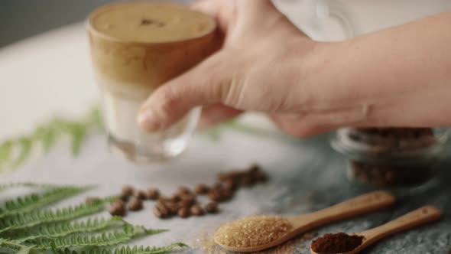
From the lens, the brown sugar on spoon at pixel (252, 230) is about 0.51 m away.
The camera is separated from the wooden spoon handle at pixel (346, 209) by 0.54 m.
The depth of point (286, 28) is 0.54 m.
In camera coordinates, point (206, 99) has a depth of 0.54 m.
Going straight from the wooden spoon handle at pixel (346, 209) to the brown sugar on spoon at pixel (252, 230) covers 0.07 m.
